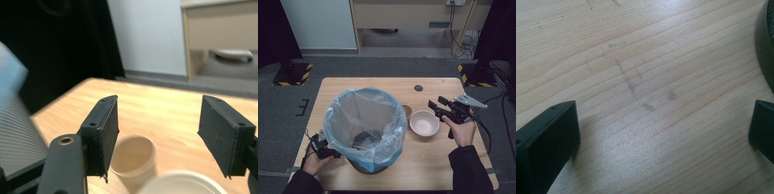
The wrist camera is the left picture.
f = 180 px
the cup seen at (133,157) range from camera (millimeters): 306
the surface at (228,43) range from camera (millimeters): 1297
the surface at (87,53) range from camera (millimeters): 1768
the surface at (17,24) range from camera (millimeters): 1289
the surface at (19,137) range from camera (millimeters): 204
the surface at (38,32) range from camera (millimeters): 1407
